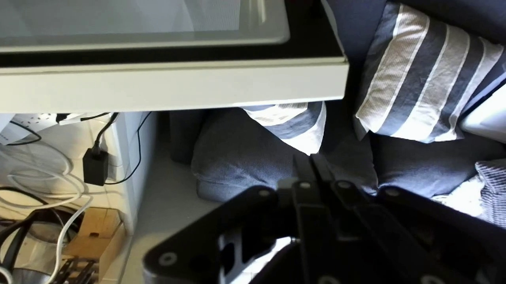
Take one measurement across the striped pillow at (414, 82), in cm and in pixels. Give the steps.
Real span: about 35.7 cm
Opposite edges: (366, 62), (465, 104)
Span in pixels = sqrt((465 - 366)^2 + (104 - 62)^2) = 108 px
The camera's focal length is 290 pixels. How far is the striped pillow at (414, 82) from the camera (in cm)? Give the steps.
Depth = focal length * real span / span in pixels = 290 * 35.7 / 108 = 95.9 cm
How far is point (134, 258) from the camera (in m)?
0.988
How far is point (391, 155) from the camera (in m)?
1.056
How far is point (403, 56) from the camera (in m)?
0.937
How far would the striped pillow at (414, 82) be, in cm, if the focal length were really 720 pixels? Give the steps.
Depth = focal length * real span / span in pixels = 720 * 35.7 / 108 = 238.0 cm
